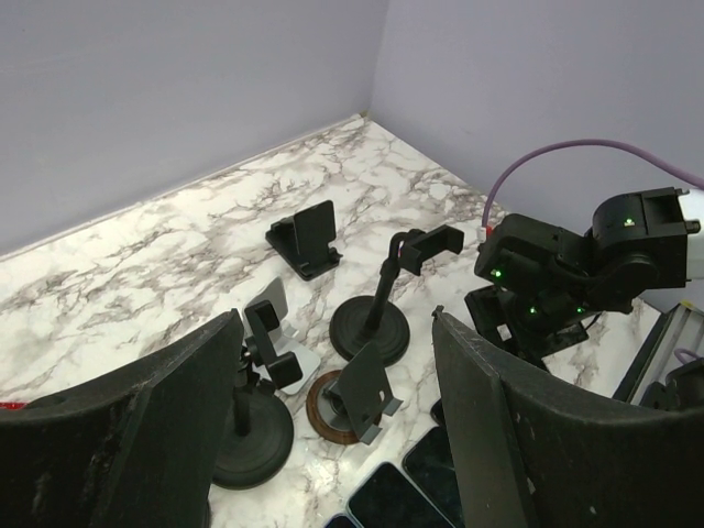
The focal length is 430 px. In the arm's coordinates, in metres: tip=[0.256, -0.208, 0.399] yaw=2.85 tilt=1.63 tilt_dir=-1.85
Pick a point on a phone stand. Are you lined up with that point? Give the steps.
Phone stand: pixel (348, 398)
Where the gripper would land if lowered straight down: below the picture
Gap right in the picture ≈ 0.043 m
Gap up in the picture ≈ 0.121 m
Picture right, in the arm's axes = (cos(yaw), sin(yaw)) = (cos(2.85), sin(2.85)) = (-0.958, 0.287)
Picture up, in the arm's axes = (-sin(yaw), cos(yaw)) = (-0.287, -0.958)
Move = gap right · picture right + gap up · picture up = 0.043 · (-0.958, 0.287) + 0.121 · (-0.287, -0.958) = (-0.076, -0.104) m
Target = tip + move = (0.256, -0.208) + (-0.076, -0.104) = (0.180, -0.312) m
Length of the move = √((-0.076)² + (-0.104)²) = 0.129 m
Lined up (within 0.02 m)? 0.129 ≥ 0.02, so no
